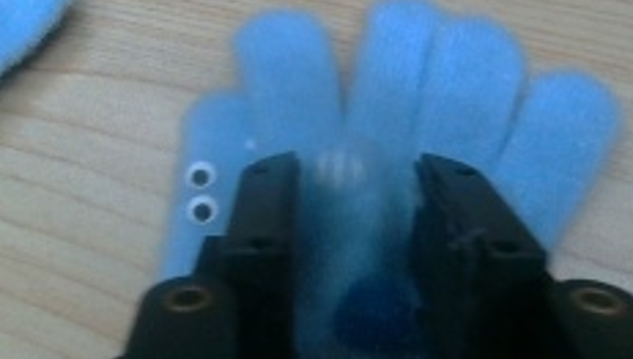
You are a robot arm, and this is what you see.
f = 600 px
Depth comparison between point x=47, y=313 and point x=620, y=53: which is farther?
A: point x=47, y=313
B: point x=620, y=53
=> B
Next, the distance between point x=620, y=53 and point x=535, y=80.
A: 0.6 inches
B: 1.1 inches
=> B
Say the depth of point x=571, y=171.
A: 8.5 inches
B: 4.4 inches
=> B
